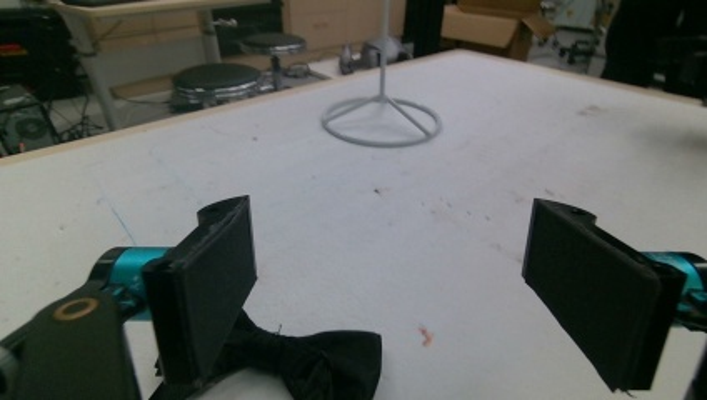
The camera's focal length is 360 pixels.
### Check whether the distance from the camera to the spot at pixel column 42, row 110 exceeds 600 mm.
yep

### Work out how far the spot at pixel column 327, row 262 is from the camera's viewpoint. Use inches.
9.1 in

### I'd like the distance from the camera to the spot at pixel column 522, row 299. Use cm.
21.1 cm

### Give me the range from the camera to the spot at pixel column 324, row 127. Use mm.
405 mm

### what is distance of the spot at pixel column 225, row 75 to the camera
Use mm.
1282 mm

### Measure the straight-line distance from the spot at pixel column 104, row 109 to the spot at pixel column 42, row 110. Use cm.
29.7 cm

